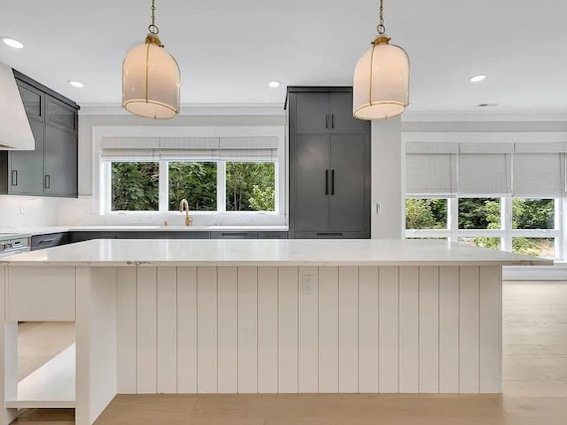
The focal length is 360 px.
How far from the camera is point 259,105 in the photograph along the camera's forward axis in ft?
15.6

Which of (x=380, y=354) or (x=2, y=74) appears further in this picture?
(x=2, y=74)

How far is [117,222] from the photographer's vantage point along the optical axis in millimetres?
4847

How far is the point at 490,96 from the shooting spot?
4.43 meters

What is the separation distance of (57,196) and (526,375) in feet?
16.0

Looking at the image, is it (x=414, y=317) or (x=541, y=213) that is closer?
(x=414, y=317)

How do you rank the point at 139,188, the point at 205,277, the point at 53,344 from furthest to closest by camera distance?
the point at 139,188
the point at 53,344
the point at 205,277

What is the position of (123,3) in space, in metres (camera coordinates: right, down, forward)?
(-1.08, -1.41, 2.43)

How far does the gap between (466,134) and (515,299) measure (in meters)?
2.34

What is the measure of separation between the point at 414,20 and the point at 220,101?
2.60 m

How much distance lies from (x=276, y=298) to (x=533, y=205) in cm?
507

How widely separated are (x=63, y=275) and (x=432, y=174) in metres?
4.84

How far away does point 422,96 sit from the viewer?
14.5 feet

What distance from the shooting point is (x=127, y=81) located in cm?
172

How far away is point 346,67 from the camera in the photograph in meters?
3.52

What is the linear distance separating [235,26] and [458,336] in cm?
261

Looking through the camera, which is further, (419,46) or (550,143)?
(550,143)

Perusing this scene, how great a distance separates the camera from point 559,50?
3.19 m

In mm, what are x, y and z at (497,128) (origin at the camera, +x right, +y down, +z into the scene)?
(3094, -1209, 5229)

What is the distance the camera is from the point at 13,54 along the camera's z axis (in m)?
3.21

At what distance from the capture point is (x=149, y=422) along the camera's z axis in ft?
5.90

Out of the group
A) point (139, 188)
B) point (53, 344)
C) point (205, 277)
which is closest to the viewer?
point (205, 277)

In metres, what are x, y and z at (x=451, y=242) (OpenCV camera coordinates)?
(1.12, 0.20, 2.40)
